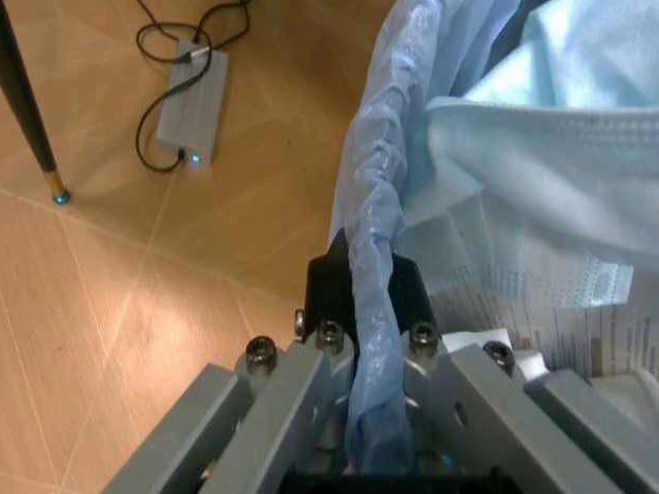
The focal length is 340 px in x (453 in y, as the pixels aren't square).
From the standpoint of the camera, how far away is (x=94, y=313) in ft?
2.51

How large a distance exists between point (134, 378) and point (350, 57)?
3.133 feet

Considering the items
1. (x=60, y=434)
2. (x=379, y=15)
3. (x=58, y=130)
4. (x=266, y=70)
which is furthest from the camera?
(x=379, y=15)

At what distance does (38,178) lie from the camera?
2.635ft

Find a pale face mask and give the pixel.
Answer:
(519, 173)

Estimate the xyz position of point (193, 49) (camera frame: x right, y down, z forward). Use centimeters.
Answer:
(-37.3, -40.7, 94.7)

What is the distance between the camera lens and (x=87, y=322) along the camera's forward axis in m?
0.76

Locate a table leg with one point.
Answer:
[26, 100]

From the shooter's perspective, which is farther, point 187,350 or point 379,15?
point 379,15

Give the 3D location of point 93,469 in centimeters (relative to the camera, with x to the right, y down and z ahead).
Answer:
(-48.2, 34.0, 69.6)

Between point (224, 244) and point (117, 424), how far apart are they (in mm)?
375

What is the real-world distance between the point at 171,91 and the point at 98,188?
0.847 feet

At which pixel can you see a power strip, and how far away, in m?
(189, 105), 0.909 m

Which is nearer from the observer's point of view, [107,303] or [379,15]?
[107,303]

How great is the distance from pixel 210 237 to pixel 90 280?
0.891 ft

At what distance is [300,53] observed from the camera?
111.0 cm

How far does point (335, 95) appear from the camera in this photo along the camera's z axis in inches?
43.58

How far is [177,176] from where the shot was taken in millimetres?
895

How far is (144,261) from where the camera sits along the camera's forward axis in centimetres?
82.1

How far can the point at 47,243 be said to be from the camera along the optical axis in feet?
2.54
